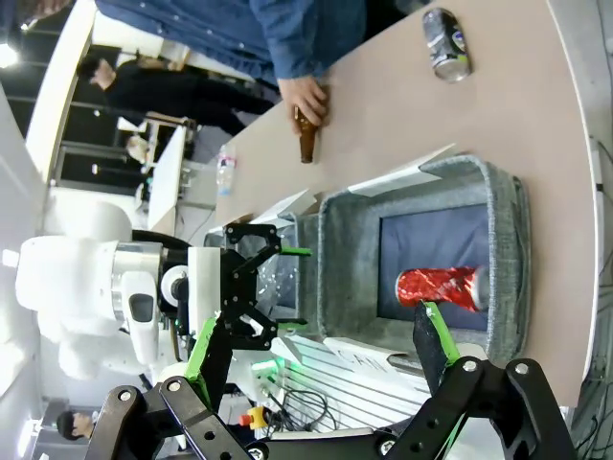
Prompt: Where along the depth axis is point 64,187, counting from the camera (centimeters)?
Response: Roughly 478.2 cm.

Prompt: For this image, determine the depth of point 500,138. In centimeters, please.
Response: Roughly 38.8 cm.

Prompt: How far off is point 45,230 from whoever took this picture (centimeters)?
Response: Roughly 451.5 cm.

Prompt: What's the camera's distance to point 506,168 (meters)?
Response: Roughly 0.381 m.

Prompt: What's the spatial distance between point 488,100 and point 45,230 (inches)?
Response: Roughly 238.6 in.

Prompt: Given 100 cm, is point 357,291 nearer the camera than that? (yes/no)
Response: Yes.

